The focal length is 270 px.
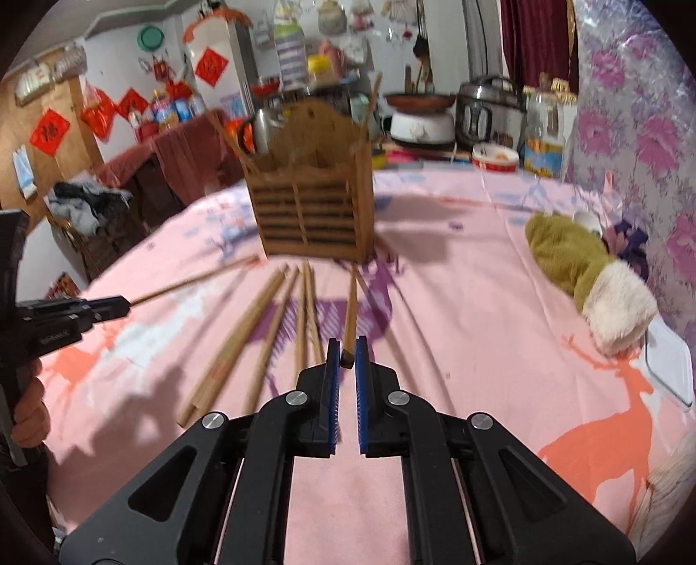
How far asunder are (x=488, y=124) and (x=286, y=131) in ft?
2.25

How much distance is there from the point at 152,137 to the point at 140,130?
5.36 inches

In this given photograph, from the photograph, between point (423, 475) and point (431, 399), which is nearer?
point (423, 475)

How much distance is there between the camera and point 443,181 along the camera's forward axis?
496 mm

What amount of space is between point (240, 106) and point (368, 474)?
8.705 feet

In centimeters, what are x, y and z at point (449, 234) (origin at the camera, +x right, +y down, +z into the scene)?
(13.9, -6.1, 34.8)

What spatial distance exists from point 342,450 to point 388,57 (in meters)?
2.55

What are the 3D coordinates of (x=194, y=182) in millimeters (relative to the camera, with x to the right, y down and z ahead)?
(-1122, -695, 1630)

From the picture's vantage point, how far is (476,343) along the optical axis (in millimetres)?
204

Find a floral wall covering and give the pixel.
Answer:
(630,130)

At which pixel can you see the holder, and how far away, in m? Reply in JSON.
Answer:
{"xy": [311, 208], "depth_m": 0.299}

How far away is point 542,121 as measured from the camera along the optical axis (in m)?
0.45

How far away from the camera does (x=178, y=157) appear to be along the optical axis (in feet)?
4.63

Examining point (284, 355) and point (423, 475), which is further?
point (284, 355)

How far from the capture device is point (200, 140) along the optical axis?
1576 mm

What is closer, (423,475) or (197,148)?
(423,475)

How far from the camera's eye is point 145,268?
38.9 centimetres

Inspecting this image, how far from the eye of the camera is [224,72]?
1.68m

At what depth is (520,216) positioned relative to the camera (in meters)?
0.37
